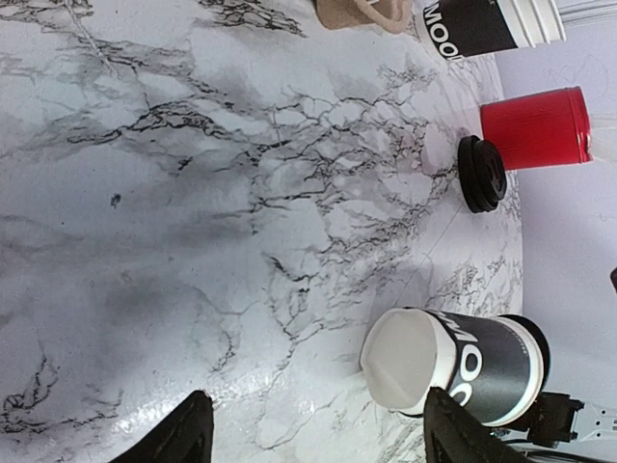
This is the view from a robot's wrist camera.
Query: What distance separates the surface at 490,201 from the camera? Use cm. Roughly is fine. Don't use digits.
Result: thirty-two centimetres
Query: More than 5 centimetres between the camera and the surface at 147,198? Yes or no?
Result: yes
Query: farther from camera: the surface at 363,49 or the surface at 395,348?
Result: the surface at 363,49
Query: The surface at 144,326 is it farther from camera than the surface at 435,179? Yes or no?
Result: no
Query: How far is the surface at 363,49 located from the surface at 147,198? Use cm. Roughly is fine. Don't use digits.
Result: nineteen centimetres
